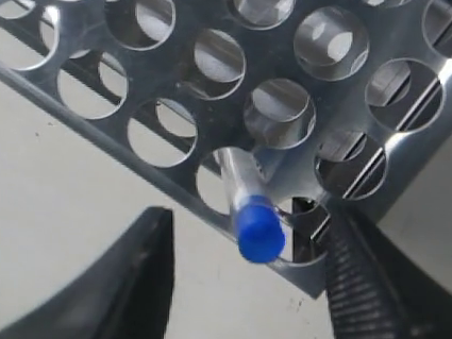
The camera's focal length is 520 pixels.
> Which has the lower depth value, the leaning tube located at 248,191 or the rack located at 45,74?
the leaning tube
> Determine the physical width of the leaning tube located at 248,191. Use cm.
1.1 centimetres
